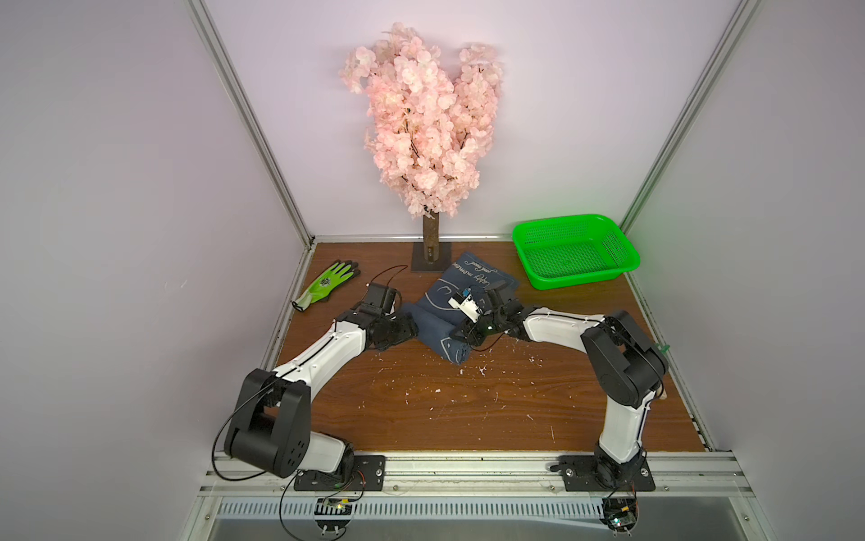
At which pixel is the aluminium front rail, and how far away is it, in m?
(525, 475), 0.760 m
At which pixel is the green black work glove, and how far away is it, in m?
(342, 271), 1.115 m
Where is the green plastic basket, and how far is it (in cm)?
(576, 250), 118.9 cm
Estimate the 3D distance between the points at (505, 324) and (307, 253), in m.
0.856
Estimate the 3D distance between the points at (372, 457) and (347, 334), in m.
0.374
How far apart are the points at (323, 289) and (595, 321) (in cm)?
83.6
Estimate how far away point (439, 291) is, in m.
1.074
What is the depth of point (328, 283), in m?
1.095
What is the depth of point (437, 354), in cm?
91.3
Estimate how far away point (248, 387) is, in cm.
44.5
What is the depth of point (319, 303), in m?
1.055
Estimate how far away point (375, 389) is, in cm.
88.1
